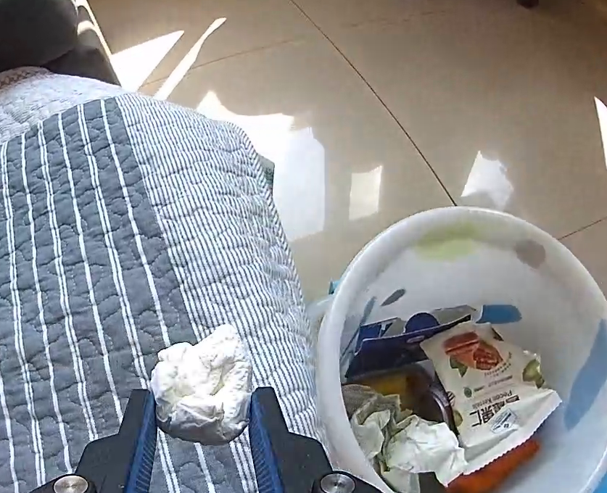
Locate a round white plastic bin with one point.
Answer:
(593, 381)

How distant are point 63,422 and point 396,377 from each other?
0.742 ft

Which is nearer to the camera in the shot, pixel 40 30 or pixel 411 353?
pixel 411 353

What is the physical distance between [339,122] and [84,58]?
412mm

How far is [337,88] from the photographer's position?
0.778 metres

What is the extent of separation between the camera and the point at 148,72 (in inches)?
33.15

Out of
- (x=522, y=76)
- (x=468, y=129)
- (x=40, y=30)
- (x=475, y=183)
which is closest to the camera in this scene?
(x=40, y=30)

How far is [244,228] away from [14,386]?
0.645ft

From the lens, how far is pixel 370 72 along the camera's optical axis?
0.800 m

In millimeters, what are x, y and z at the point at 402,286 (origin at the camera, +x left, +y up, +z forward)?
(-64, -25, 285)

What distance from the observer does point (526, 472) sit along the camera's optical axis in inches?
9.99

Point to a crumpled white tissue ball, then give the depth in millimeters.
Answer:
[201, 393], 113 millimeters

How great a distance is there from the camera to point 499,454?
0.813 ft

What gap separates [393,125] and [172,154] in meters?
0.485

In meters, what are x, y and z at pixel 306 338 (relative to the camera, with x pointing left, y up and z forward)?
(-0.003, -0.059, 0.288)

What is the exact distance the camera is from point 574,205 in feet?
2.101

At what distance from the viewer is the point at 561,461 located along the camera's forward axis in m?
0.221

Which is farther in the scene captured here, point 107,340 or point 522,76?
point 522,76

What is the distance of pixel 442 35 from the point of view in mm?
863
